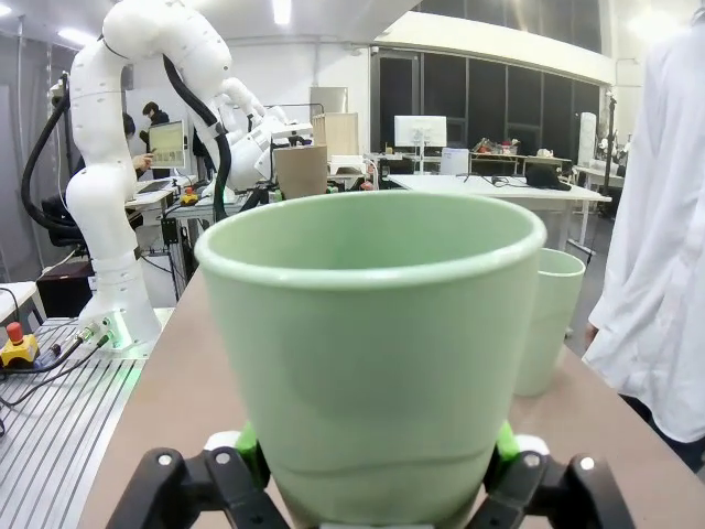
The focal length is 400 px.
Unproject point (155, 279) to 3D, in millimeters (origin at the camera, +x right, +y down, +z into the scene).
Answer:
(-1255, 5, 2318)

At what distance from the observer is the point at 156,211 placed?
88.30 inches

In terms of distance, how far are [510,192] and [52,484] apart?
1.912m

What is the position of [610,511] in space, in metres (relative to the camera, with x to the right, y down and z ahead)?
(0.059, 0.053, 0.065)

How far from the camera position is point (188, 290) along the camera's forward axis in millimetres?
736

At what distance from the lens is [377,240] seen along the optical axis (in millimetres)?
124

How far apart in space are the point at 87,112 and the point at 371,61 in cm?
546.7

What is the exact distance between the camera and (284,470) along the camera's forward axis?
0.282ft

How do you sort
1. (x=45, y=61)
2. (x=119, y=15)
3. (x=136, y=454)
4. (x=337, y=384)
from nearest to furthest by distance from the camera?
(x=337, y=384) → (x=136, y=454) → (x=119, y=15) → (x=45, y=61)

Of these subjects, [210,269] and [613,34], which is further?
[613,34]

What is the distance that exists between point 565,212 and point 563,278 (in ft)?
5.693

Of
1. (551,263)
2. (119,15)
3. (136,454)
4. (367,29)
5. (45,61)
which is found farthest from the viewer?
(367,29)

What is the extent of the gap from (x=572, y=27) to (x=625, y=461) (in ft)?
23.729

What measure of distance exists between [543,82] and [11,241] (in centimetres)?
777.1

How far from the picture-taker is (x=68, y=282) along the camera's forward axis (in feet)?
6.057

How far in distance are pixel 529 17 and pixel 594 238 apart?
3766mm

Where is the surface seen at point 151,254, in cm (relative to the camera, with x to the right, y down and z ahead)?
(-128.3, -15.7, 230.4)

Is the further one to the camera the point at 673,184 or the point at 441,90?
the point at 441,90

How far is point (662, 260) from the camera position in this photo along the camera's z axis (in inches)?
18.59

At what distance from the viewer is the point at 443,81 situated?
17.543 ft

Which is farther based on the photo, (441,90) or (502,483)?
(441,90)

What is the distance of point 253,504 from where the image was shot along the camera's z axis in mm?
76

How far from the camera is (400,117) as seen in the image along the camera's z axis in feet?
15.916
